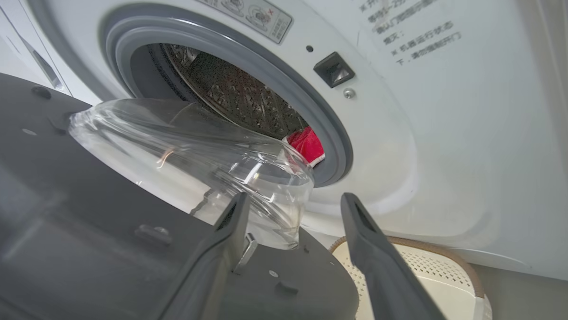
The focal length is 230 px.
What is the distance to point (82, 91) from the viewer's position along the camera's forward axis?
0.390 meters

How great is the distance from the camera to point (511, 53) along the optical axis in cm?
9.8

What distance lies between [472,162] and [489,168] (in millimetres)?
13

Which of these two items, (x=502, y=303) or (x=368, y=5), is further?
(x=502, y=303)

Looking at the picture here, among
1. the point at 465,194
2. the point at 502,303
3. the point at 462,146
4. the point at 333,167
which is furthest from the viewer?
the point at 502,303

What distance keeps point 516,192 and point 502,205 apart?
0.030 metres

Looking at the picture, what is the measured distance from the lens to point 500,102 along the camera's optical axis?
0.118m

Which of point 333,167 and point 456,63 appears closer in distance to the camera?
point 456,63

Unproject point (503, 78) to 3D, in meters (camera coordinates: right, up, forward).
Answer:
(0.104, 0.039, 0.107)

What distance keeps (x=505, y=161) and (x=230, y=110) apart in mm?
479

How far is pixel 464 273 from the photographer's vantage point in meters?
0.309

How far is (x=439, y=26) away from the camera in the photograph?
10.2 cm

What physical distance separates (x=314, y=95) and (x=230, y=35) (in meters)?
0.080

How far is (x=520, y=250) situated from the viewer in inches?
10.19

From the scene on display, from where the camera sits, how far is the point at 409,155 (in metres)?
0.210

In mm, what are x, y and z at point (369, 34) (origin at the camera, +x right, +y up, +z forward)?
(42, 62, 118)

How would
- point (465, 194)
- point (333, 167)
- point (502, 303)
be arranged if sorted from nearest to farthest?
point (465, 194), point (333, 167), point (502, 303)

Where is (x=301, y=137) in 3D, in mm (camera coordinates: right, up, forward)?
(32, 42, 450)

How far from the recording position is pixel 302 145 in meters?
0.431

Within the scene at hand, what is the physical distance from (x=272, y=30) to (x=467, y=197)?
0.220m

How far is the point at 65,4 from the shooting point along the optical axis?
222mm

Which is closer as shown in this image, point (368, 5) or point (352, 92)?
point (368, 5)

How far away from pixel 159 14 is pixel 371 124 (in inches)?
7.70
